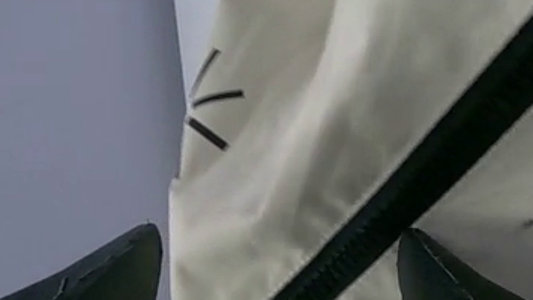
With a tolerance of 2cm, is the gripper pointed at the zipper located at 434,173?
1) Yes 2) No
2)

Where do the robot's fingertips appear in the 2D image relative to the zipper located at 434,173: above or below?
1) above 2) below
2)

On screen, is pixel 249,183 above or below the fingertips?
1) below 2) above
2)

